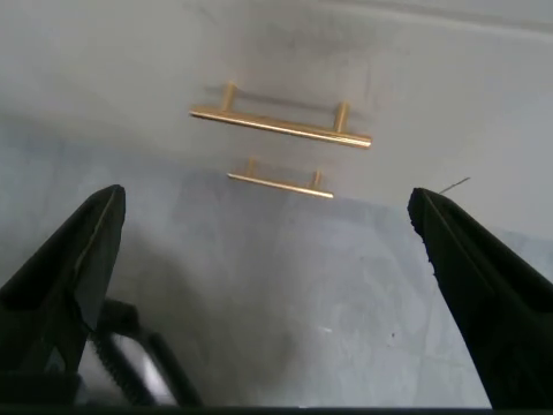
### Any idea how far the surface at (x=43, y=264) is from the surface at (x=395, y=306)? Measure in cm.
64.6 cm

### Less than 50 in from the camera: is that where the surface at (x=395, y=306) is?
Yes

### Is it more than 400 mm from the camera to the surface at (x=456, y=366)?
Yes

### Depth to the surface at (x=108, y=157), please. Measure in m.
0.716 m

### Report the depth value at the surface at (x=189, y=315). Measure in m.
0.678 m

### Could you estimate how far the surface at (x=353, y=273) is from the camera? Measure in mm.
672 mm

